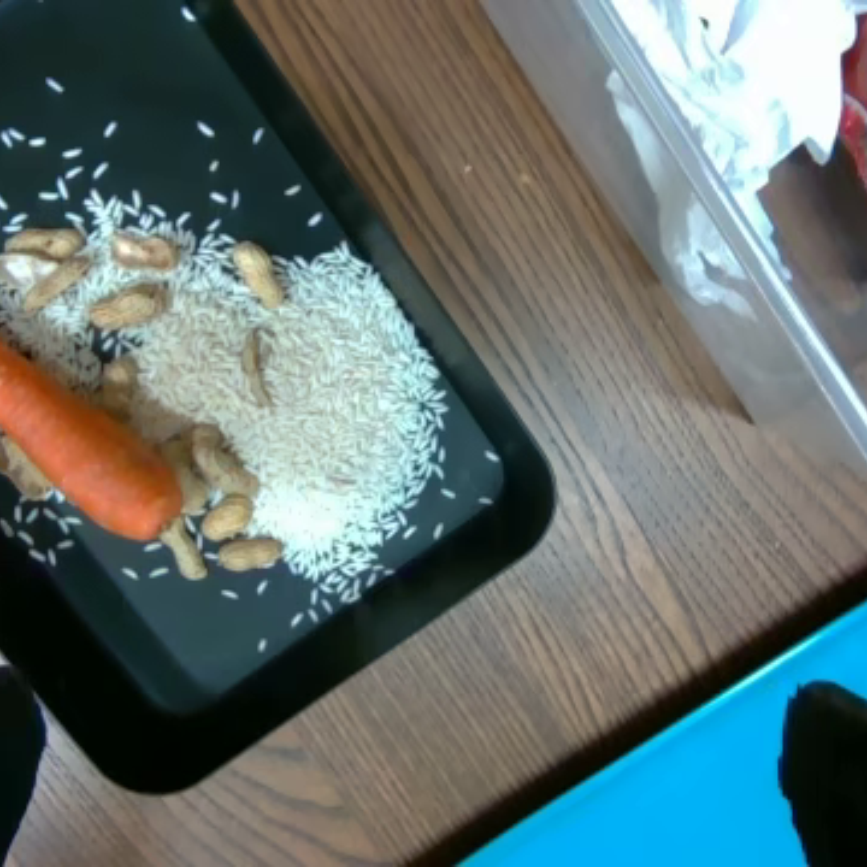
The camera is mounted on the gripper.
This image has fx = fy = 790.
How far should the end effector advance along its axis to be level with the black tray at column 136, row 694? 158 millimeters
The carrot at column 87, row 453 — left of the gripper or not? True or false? true
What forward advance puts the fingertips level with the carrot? 162 millimeters
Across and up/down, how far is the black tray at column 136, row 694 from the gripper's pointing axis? left 109 millimeters, then down 153 millimeters
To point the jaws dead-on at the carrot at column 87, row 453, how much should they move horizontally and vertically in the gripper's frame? left 110 millimeters, then down 49 millimeters
